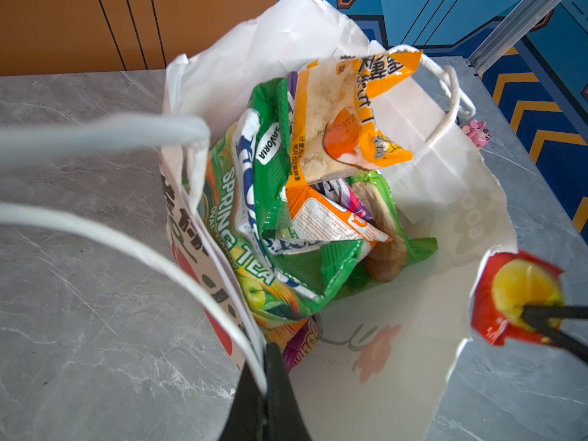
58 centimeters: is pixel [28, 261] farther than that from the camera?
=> no
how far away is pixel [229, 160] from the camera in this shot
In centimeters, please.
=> roughly 13 centimeters
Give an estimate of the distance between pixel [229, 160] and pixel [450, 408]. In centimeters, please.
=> roughly 44 centimeters
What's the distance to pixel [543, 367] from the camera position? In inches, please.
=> roughly 17 inches
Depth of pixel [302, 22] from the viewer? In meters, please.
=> roughly 0.17 meters
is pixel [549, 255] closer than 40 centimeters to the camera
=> no
